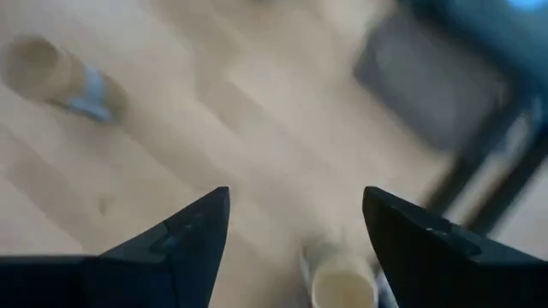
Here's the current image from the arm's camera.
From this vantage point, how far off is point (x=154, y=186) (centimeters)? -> Point (x=154, y=186) sits about 36.4 cm away.
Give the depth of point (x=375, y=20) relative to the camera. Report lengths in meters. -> The camera is 0.381 m from point (x=375, y=20).
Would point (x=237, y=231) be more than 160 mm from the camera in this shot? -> Yes
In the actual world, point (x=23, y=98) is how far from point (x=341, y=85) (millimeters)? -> They're about 431 mm apart.
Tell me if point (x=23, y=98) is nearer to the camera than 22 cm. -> No
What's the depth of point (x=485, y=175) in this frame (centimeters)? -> Point (x=485, y=175) sits about 35.2 cm away.
